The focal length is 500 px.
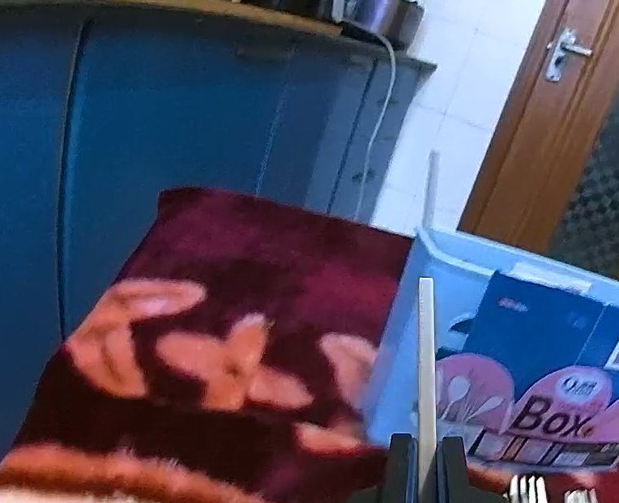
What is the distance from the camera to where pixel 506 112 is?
1.415 meters

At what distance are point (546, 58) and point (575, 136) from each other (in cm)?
25.9

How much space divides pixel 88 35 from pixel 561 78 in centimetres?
130.2

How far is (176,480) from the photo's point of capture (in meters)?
0.216

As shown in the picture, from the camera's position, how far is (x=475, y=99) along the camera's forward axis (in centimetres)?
147.8

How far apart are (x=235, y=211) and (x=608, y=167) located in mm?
1272

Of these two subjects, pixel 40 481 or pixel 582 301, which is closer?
pixel 40 481

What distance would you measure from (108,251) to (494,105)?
4.042 feet

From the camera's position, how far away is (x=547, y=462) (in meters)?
0.264

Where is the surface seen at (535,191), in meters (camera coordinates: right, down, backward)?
(0.690, -0.201, -1.434)

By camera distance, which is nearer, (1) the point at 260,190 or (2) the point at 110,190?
(2) the point at 110,190

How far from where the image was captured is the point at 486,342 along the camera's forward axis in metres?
0.237

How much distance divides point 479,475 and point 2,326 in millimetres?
585

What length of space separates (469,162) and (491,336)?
4.631 ft

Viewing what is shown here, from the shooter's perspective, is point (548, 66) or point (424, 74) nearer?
point (548, 66)

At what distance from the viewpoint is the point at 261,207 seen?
0.538 metres

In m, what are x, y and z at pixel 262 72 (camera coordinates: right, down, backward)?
(-0.094, -0.313, -0.842)

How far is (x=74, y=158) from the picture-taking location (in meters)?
0.574

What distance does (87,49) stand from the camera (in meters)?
0.517

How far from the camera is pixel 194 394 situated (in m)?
0.293

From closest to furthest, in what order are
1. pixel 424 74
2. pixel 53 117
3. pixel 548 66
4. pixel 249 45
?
1. pixel 53 117
2. pixel 249 45
3. pixel 548 66
4. pixel 424 74

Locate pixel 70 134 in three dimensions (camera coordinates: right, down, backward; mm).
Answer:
(-298, -148, -555)

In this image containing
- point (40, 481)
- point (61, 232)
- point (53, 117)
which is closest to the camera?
point (40, 481)
